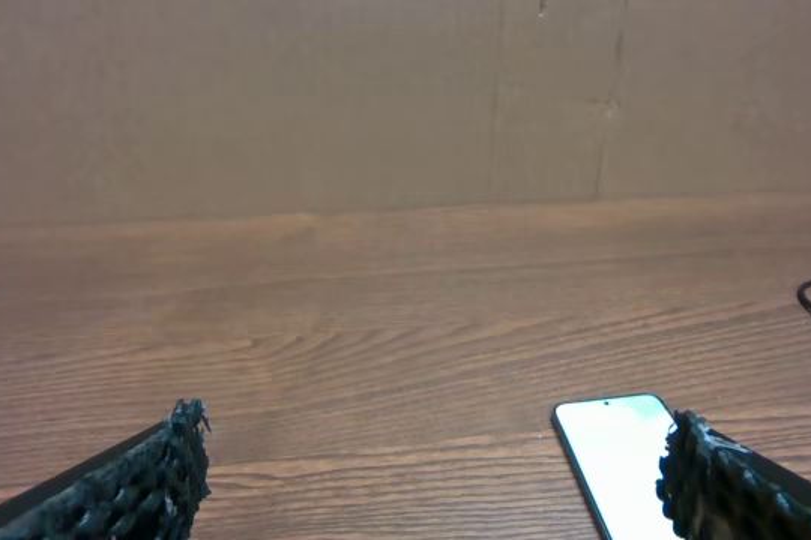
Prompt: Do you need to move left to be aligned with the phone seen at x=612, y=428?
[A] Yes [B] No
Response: [B]

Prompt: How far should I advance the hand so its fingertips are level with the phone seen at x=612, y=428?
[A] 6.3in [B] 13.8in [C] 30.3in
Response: [A]

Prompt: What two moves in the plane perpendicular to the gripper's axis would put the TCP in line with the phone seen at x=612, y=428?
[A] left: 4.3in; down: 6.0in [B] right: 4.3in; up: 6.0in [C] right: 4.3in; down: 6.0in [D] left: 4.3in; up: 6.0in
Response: [C]

